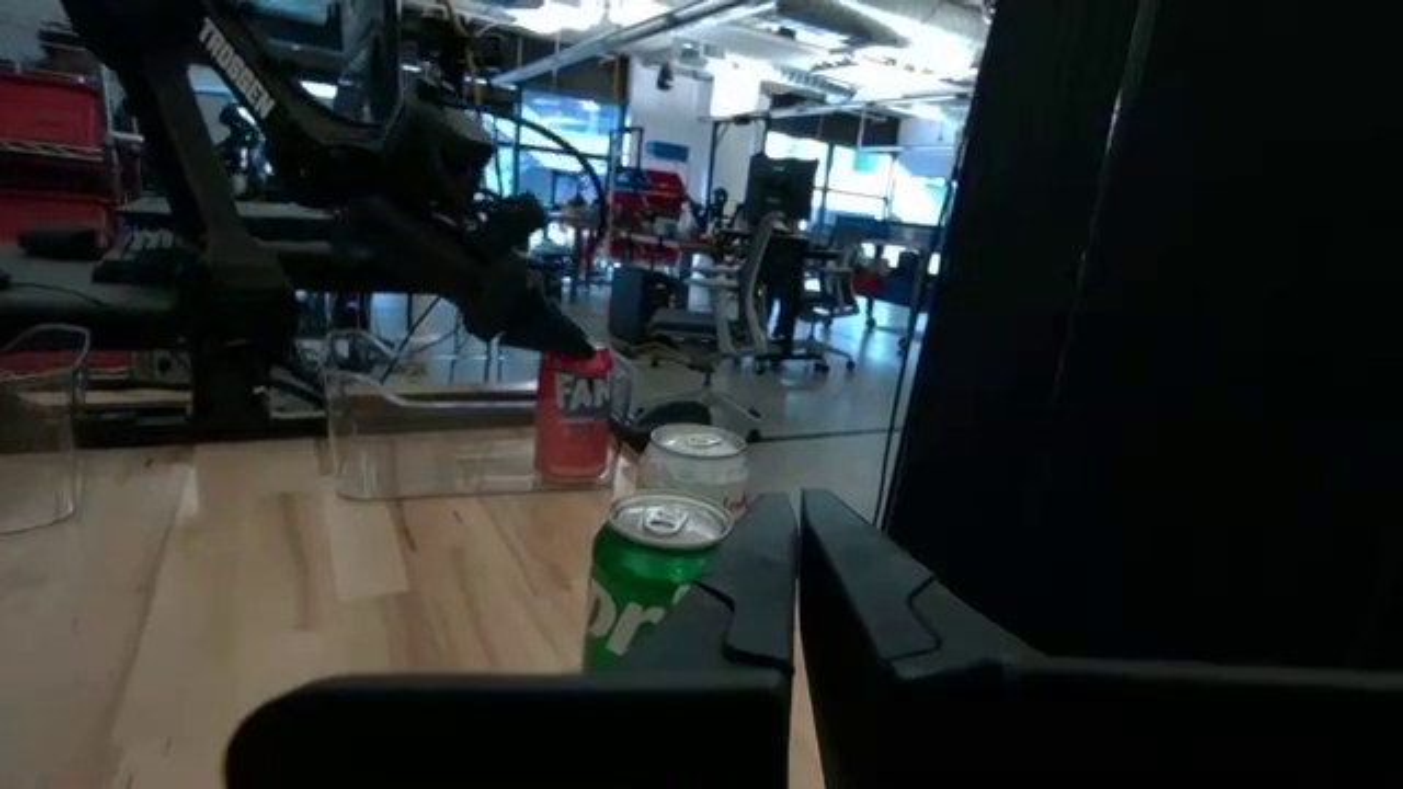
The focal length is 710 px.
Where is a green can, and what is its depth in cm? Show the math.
Pixel: (665, 529)
Opposite edges: (583, 649), (686, 494)
Apparent size = √((686 − 583)² + (649 − 494)²) = 186 px
Physical size ≈ 8.1 cm
Distance from the camera = focal length × physical size ÷ apparent size = 710 × 8.1 ÷ 186 = 30.9 cm
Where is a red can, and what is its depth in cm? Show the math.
Pixel: (573, 384)
Opposite edges: (571, 481), (575, 360)
Apparent size = √((575 − 571)² + (481 − 360)²) = 121 px
Physical size ≈ 10.9 cm
Distance from the camera = focal length × physical size ÷ apparent size = 710 × 10.9 ÷ 121 = 64.0 cm
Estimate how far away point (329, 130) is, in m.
0.55
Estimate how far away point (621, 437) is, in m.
0.75
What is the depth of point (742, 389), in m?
4.09
